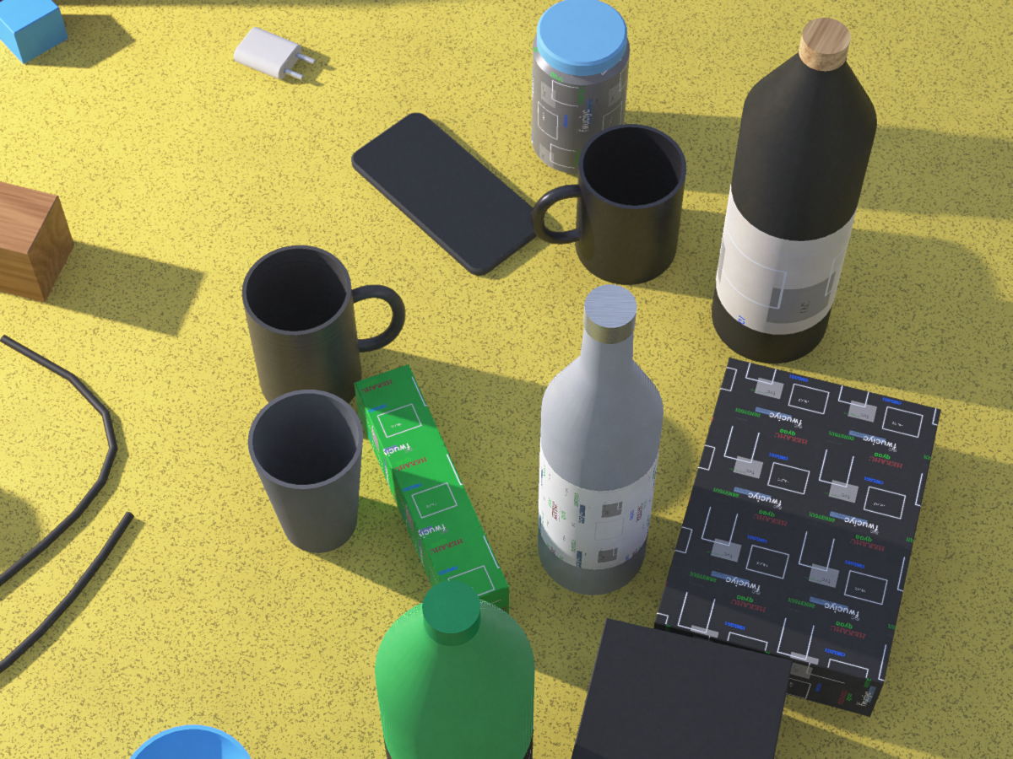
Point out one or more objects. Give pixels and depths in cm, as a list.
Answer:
- bottle (793, 200): 128.1 cm

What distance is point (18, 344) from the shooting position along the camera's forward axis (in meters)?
1.451

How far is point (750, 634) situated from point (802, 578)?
5.5cm

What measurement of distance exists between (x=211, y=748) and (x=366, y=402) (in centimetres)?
26.5

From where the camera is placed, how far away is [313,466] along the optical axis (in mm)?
1369

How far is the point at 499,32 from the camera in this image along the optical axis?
1.623m

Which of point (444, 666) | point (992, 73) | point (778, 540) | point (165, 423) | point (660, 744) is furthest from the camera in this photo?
point (992, 73)

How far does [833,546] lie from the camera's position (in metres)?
1.304

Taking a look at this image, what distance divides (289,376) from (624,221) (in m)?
0.268

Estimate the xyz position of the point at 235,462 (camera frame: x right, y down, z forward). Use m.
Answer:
(-0.195, 0.060, 1.405)

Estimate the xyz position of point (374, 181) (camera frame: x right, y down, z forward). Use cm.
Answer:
(-10.4, -15.6, 153.1)

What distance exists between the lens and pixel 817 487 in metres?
1.329

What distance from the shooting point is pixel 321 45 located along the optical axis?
1616 millimetres

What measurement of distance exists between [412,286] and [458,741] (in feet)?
1.699

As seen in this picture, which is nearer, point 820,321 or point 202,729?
point 202,729

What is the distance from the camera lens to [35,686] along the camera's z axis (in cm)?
131.3

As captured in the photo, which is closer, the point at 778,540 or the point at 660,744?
the point at 660,744

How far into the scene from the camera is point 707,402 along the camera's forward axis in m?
1.431
